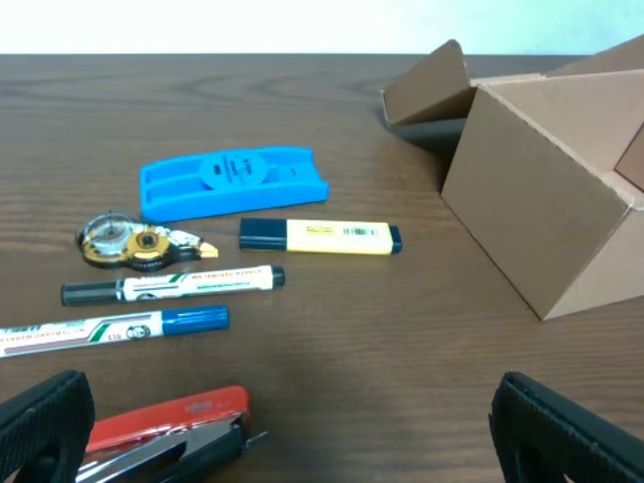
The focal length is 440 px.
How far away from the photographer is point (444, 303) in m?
0.295

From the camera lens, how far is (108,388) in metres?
0.228

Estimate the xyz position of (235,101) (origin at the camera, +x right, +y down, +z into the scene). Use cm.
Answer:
(-9.5, -15.3, 46.8)

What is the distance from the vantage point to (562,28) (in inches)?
24.56

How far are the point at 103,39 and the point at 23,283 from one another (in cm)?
38.7

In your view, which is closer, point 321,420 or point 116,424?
point 116,424

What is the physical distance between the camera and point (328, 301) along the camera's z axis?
11.30 inches

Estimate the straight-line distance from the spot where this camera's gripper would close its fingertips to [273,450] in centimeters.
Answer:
14.1

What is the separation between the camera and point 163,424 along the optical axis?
0.657ft

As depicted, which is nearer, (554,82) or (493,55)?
(554,82)

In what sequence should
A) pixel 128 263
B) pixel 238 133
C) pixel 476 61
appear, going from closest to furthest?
pixel 128 263
pixel 238 133
pixel 476 61

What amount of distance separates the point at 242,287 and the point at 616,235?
214 mm

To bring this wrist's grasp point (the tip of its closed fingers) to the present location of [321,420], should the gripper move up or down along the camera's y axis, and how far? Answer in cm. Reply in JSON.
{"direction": "down", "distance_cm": 6.1}

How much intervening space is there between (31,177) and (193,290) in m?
0.198

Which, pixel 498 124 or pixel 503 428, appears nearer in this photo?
pixel 503 428

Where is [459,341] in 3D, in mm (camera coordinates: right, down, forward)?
(84, 62, 275)

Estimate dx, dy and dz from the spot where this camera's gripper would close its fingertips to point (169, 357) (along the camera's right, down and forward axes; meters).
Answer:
(-0.080, 0.033, 0.150)

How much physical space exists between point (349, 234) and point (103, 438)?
195 millimetres

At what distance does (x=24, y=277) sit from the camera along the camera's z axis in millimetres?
274

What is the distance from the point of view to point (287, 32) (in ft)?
1.844

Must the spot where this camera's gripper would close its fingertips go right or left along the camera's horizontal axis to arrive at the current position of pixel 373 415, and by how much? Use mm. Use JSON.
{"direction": "right", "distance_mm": 36}

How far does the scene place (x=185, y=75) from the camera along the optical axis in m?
0.504

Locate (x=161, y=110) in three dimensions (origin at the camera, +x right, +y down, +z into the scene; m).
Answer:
(-0.167, -0.136, 0.441)

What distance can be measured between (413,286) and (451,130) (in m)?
0.225

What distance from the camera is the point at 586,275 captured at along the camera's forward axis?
0.869 feet

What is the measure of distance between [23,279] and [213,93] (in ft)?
0.958

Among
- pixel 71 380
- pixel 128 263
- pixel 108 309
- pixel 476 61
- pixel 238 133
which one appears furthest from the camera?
pixel 476 61
